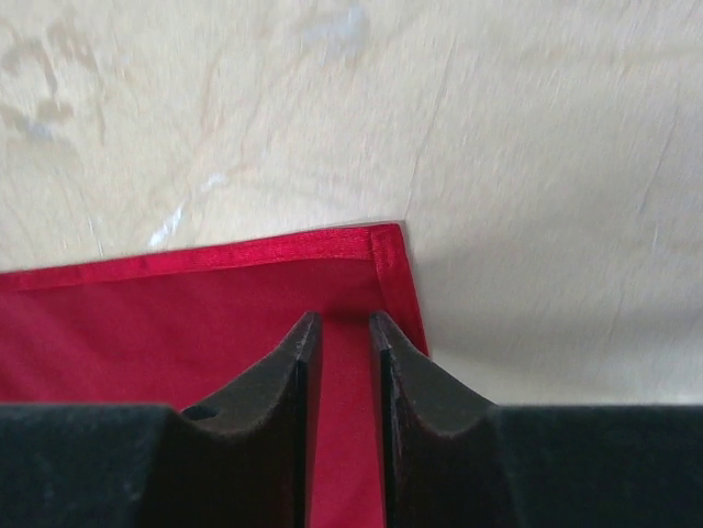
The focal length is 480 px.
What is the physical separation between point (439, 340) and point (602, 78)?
0.08m

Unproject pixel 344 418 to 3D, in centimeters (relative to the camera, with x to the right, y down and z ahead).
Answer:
(-0.2, 5.4, 16.5)

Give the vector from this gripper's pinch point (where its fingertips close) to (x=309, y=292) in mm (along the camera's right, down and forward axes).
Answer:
(-12, -8, 10)

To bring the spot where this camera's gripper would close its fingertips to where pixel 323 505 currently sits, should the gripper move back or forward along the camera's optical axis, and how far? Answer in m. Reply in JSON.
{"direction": "forward", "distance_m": 0.027}

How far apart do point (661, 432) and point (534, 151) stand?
107 mm

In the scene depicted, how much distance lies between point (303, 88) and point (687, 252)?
0.377ft

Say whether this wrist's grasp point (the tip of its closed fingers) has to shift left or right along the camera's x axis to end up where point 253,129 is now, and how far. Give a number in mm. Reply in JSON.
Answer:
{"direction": "left", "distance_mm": 30}

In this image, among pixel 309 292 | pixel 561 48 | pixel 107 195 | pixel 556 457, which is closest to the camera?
pixel 556 457

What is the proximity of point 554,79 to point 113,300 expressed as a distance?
0.17 meters

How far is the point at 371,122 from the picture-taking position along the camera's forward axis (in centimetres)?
14.1

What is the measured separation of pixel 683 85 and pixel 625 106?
0.042 ft

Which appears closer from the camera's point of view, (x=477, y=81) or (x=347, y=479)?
(x=477, y=81)

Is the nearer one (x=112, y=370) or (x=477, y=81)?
(x=477, y=81)

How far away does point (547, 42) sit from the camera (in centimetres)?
12.2

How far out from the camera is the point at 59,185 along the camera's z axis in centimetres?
18.9

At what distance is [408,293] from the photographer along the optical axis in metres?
0.15

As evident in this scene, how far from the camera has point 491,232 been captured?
13.6 centimetres

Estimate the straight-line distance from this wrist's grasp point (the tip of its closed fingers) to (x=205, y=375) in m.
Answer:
0.07

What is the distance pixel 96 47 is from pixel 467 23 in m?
0.13

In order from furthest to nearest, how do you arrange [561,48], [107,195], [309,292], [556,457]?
1. [107,195]
2. [309,292]
3. [561,48]
4. [556,457]

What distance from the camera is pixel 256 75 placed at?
15.1 cm

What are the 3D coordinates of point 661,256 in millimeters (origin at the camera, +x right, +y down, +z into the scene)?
(80, -2, 122)

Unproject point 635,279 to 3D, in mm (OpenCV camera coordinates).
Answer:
(75, 4, 126)

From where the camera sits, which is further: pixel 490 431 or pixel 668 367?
pixel 668 367

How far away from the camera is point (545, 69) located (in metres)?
0.12

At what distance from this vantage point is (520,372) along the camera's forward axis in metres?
0.14

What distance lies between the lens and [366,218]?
5.82 inches
